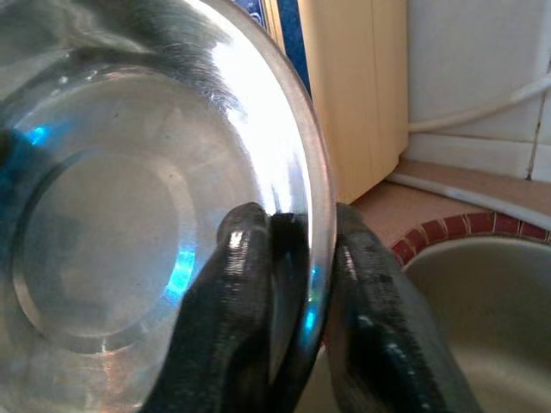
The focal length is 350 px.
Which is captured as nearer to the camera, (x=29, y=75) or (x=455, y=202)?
(x=29, y=75)

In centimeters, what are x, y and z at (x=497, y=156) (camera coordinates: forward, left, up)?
(33.6, -22.3, 4.5)

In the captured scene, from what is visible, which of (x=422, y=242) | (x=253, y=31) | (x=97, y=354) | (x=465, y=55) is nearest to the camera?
(x=253, y=31)

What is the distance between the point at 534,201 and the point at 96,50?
34.0 cm

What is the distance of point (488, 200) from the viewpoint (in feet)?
0.956

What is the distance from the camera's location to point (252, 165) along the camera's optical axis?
113 mm

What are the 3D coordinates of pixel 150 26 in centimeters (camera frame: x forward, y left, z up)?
(11.5, 4.2, 6.0)

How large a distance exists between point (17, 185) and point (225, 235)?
0.388ft

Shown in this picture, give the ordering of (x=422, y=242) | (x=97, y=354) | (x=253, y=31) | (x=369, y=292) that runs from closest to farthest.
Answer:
(x=369, y=292)
(x=253, y=31)
(x=97, y=354)
(x=422, y=242)

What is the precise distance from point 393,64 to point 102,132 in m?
0.269

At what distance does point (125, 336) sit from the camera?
0.401ft

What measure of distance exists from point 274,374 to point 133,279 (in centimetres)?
7.6

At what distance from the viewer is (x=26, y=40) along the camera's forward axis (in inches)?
5.07

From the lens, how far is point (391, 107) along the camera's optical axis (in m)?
0.323

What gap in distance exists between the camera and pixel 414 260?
10.83 inches

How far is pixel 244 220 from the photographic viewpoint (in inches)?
3.07

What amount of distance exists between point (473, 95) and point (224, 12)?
1.056 feet

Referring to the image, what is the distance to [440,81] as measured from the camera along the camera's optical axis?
1.147 feet

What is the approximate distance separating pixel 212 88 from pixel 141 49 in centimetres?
3.4

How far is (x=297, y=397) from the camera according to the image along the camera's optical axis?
0.068m

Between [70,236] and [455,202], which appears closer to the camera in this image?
[70,236]

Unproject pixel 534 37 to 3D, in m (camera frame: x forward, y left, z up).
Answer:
(0.282, -0.218, 0.137)

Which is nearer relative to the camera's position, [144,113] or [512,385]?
[144,113]
